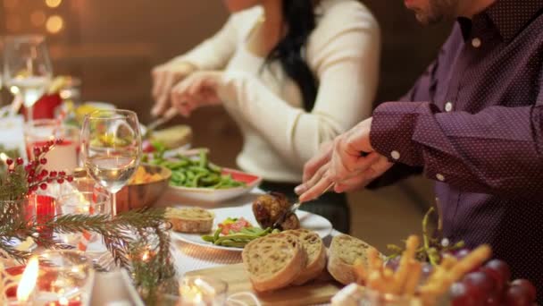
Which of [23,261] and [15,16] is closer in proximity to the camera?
[23,261]

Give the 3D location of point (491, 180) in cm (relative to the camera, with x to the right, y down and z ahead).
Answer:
(34, 4, 117)

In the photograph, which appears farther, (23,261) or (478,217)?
(478,217)

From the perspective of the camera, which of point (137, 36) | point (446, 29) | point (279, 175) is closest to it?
point (279, 175)

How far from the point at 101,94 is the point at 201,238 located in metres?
4.43

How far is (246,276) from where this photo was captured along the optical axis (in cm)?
109

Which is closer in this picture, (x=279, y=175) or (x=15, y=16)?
(x=279, y=175)

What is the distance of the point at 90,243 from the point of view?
4.12 ft

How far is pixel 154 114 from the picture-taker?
2277 mm

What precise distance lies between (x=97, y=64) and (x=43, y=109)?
3165 millimetres

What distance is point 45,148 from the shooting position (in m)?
1.11

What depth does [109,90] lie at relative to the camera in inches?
217

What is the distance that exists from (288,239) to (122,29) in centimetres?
476

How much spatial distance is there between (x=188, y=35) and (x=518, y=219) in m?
4.52

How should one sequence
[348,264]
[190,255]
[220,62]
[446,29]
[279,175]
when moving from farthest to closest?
[446,29] → [220,62] → [279,175] → [190,255] → [348,264]

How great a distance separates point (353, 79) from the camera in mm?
2117

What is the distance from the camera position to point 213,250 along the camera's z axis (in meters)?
1.27

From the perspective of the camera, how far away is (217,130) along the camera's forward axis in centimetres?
555

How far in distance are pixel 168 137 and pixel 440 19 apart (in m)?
0.88

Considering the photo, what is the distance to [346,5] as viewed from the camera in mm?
2246

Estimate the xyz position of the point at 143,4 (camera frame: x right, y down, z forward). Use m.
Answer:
(-0.96, -1.11, 5.61)

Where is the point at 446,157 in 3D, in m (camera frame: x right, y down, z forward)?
(0.28, 0.01, 1.20)

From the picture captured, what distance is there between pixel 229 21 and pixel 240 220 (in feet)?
4.92
